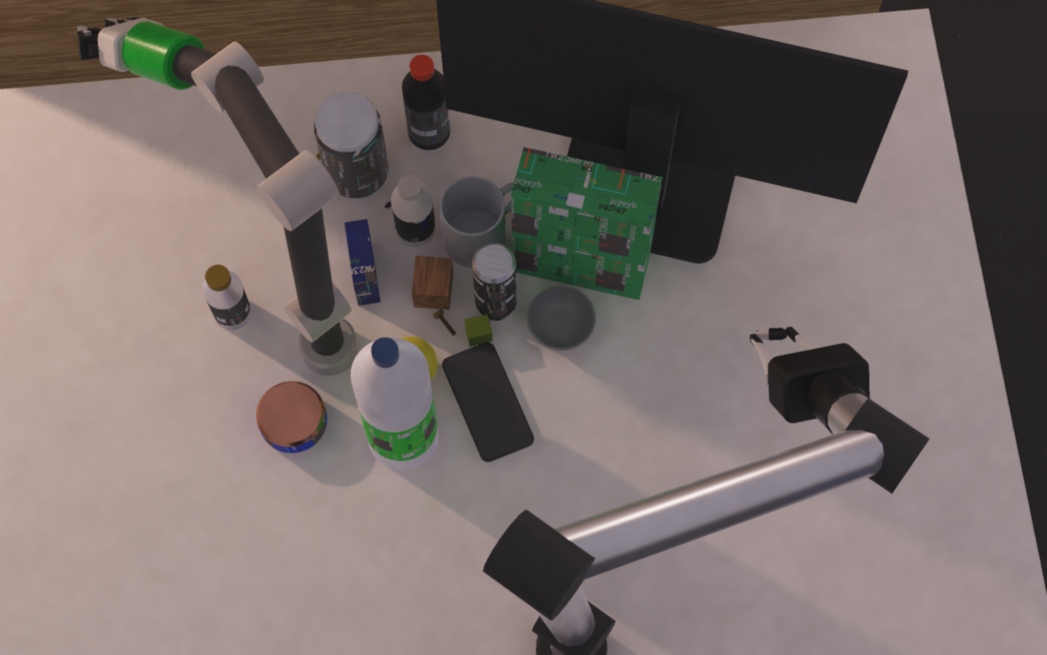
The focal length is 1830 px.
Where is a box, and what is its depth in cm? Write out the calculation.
Location: (362, 262)
Opposite edges: (356, 220), (368, 304)
Span in the image = √((368 - 356)² + (304 - 220)²) = 85 px
Actual span ≈ 10.7 cm
Depth = focal length · actual span / span in the image = 1830 · 10.7 / 85 = 230.4 cm
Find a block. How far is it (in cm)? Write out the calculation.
Location: (432, 282)
Opposite edges: (430, 308), (434, 257)
Span in the image = √((434 - 430)² + (308 - 257)²) = 51 px
Actual span ≈ 6.5 cm
Depth = focal length · actual span / span in the image = 1830 · 6.5 / 51 = 233.2 cm
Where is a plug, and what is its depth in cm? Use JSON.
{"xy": [771, 333], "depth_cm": 199.8}
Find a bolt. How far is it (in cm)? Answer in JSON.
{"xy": [440, 316], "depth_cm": 231.6}
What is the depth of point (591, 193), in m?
2.122
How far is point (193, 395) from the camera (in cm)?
228.9
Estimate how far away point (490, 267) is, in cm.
220.4
